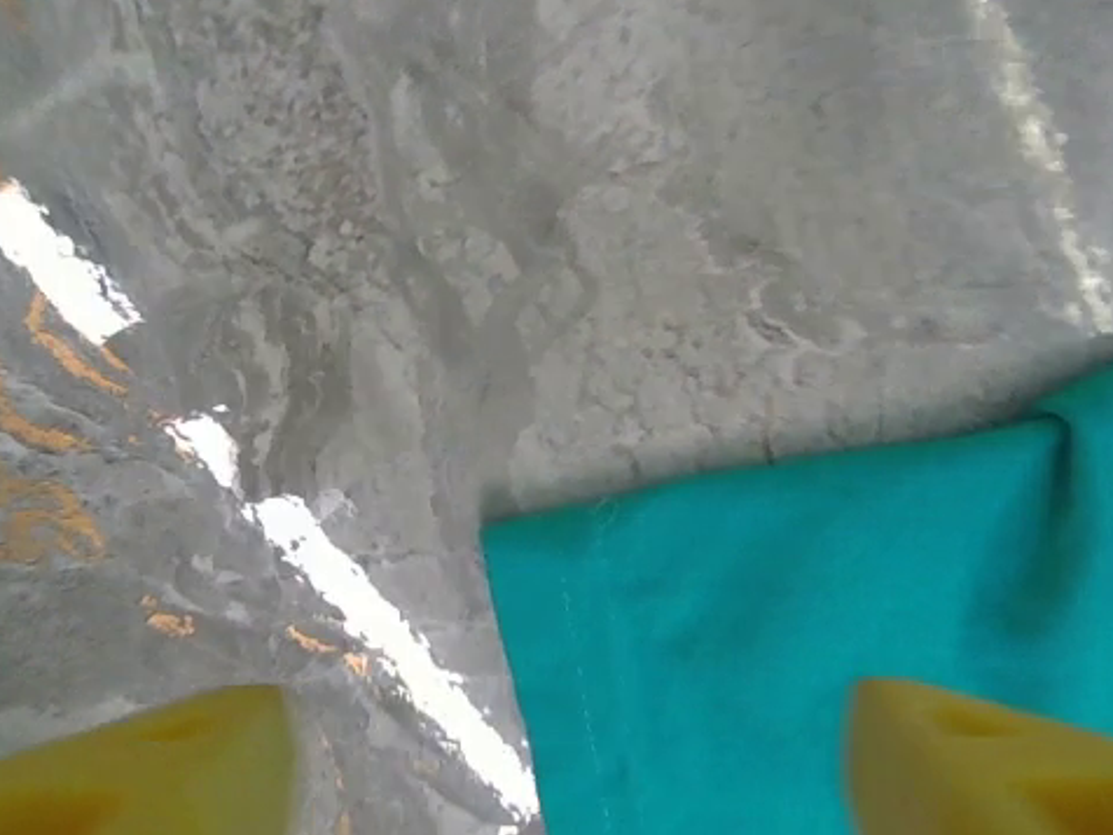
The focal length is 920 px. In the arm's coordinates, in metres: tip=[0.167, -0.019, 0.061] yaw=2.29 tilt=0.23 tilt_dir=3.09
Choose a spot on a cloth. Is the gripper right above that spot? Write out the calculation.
Cloth: at (1072, 562)
Spot straight below the gripper: (514, 537)
Error right in the image: about 0.091 m
Error up in the image: about -0.010 m
Image right, in the arm's axes = (cos(yaw), sin(yaw)) = (cos(2.29), sin(2.29)) = (-0.659, 0.752)
Image up, in the arm's axes = (-sin(yaw), cos(yaw)) = (-0.752, -0.659)
Move = error right * image right + error up * image up = 0.091 * (-0.659, 0.752) + (-0.010) * (-0.752, -0.659) = (-0.052, 0.075) m
New position = tip + move = (0.167, -0.019) + (-0.052, 0.075) = (0.115, 0.056) m
Distance to move = sqrt((-0.052)^2 + 0.075^2) = 0.091 m
Lined up (within 0.02 m)? 0.091 >= 0.02, so no
